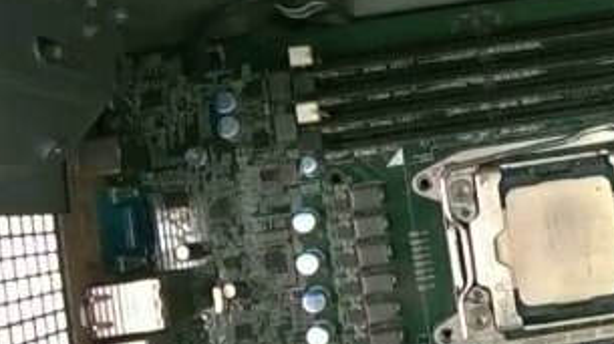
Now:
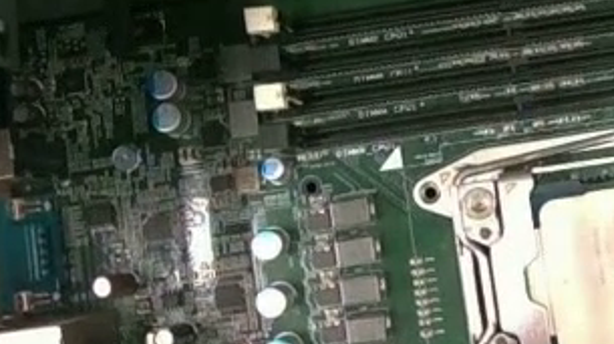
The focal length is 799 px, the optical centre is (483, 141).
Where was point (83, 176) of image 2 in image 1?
[163, 170]
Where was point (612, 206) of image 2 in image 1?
[559, 193]
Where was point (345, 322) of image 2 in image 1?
[361, 279]
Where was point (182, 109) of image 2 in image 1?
[239, 120]
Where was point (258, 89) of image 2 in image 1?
[299, 107]
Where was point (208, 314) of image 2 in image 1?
[258, 274]
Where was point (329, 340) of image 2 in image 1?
[349, 292]
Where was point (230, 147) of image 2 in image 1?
[274, 149]
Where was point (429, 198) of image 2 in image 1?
[424, 187]
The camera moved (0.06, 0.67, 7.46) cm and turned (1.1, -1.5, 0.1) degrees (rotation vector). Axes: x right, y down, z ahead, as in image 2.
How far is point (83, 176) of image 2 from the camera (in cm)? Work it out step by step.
Same point in image 1: (163, 170)
Lens distortion: small
Without the rotation = (163, 170) rotated by (-1.1, 1.5, -0.1) degrees = (187, 186)
Disparity in x = 187 - 83 = 104 px
Pixels from centre = 187 - 483 = -296 px
Depth = (focal length × move right - pixels from centre × move ahead) / disparity = (799 × 0.06 - (-296) × 7.46) / 104 = (47.94 - (-2208.16)) / 104 = 2256.1 / 104 = 21.7 cm
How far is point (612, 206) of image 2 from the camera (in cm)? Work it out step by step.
Same point in image 1: (559, 193)
Lens distortion: small
Without the rotation = (559, 193) rotated by (-1.1, 1.5, -0.1) degrees = (580, 208)
Disparity in x = 580 - 612 = -32 px
Pixels from centre = 580 - 483 = 97 px
Depth = (focal length × move right - pixels from centre × move ahead) / disparity = (799 × 0.06 - 97 × 7.46) / (-32) = (47.94 - 723.62) / (-32) = -675.68 / (-32) = 21.1 cm
